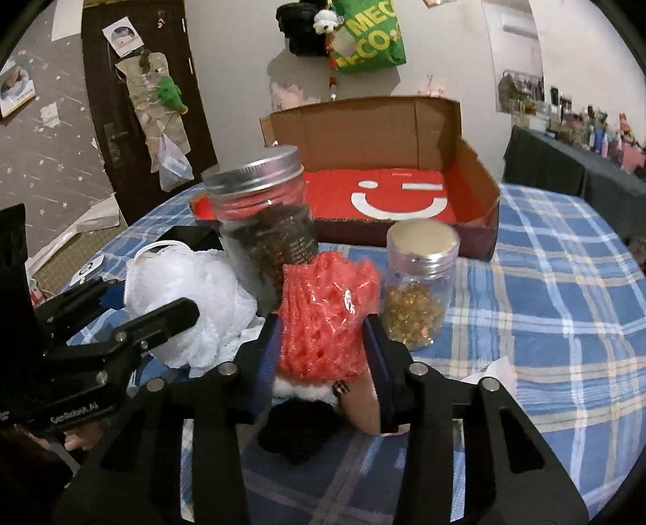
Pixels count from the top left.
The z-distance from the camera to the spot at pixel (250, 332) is 15 centimeters.
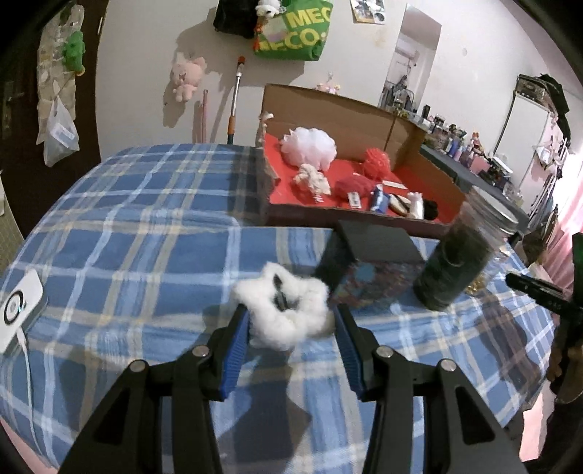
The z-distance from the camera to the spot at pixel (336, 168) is 41 centimeters.
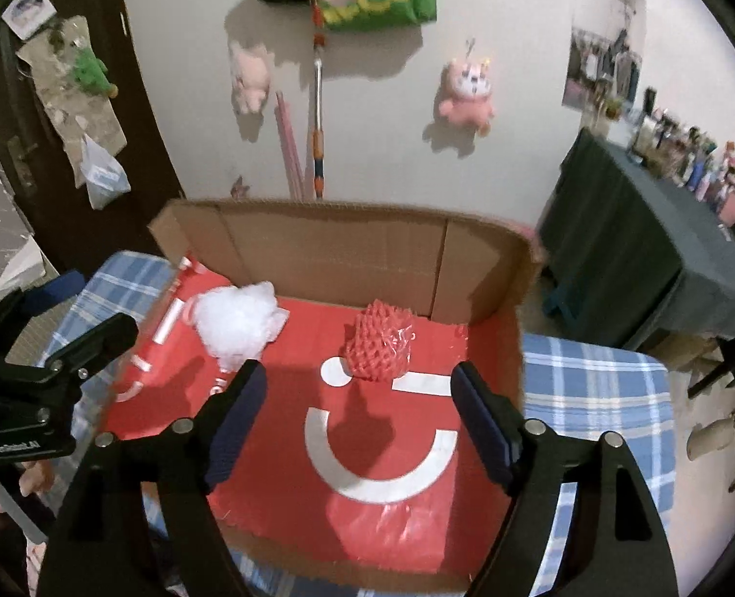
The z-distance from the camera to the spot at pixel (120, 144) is 86 centimeters.
